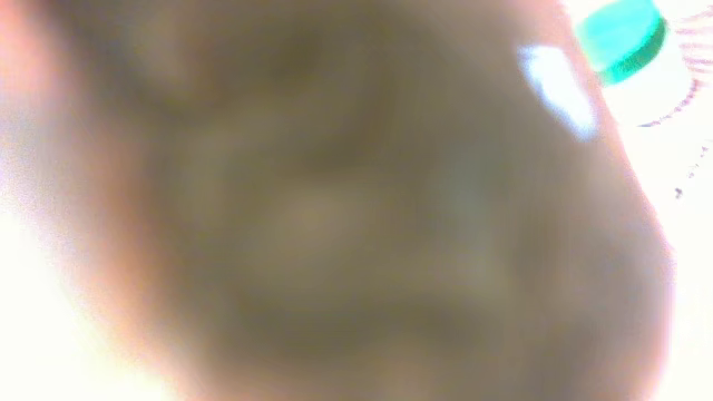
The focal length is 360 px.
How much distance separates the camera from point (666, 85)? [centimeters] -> Estimated at 26.6cm.
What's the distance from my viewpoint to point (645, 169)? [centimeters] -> That's 28.2cm.
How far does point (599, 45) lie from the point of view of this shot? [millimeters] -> Maybe 266mm.
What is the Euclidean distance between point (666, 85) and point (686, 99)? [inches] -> I'd say 1.4in.
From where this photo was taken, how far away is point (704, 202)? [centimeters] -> 24.6cm.
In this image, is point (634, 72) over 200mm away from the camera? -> Yep
